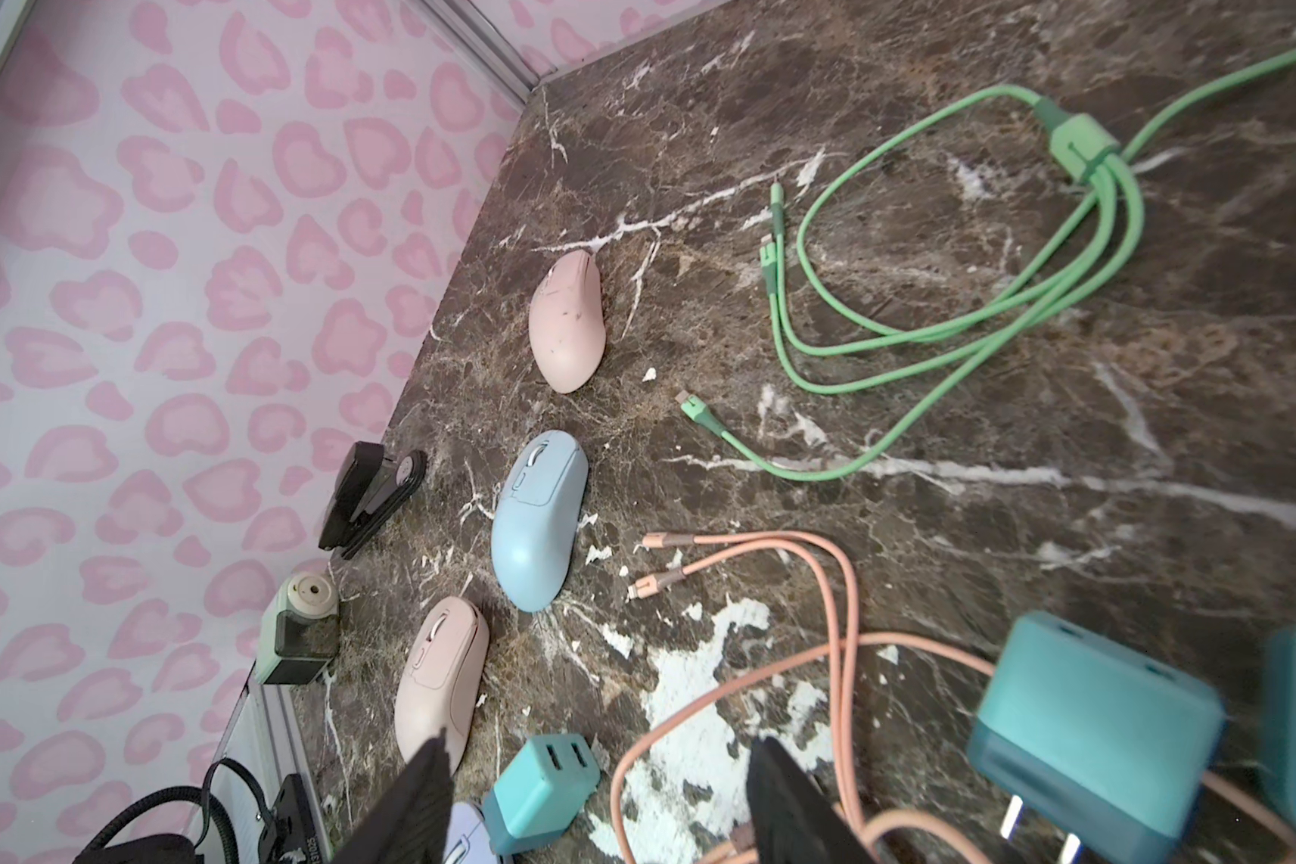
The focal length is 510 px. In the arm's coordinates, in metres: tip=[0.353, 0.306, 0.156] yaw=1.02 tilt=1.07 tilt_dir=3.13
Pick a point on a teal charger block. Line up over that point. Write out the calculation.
Teal charger block: pixel (1096, 731)
Going straight down, the gripper lands at: (855, 677)
Offset right in the image ~ 0.065 m
Offset up in the image ~ -0.009 m
Image right, in the arm's axes = (cos(yaw), sin(yaw)) = (cos(1.02), sin(1.02)) = (0.523, 0.852)
Image up, in the arm's axes = (-sin(yaw), cos(yaw)) = (-0.852, 0.523)
Move = offset right * image right + offset up * image up = 0.065 * (0.523, 0.852) + (-0.009) * (-0.852, 0.523) = (0.042, 0.051) m
Target = tip + move = (0.353, 0.306) + (0.042, 0.051) = (0.395, 0.357) m
Length of the move = sqrt(0.042**2 + 0.051**2) = 0.066 m
Lined up already (within 0.02 m)? 0.066 >= 0.02, so no
